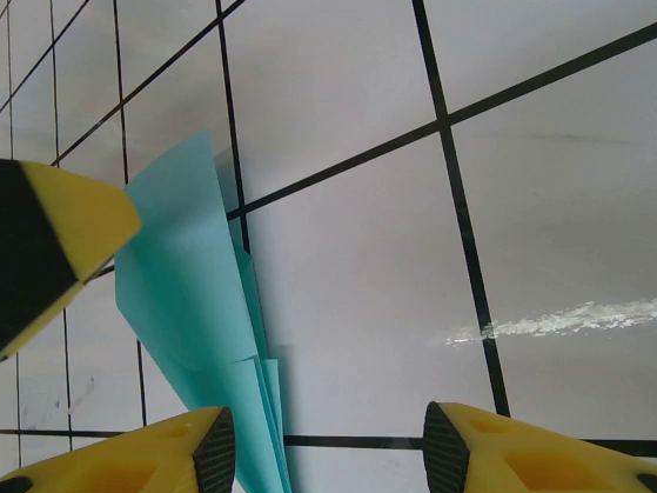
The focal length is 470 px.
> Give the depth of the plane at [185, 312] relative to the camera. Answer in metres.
Roughly 0.21m.
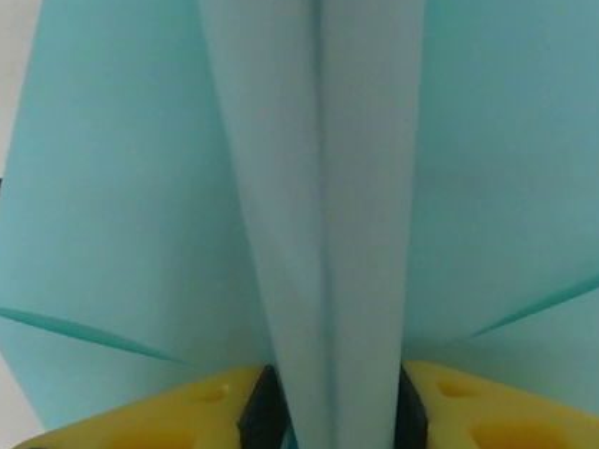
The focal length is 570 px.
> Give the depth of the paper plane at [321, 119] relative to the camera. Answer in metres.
Roughly 0.08m.
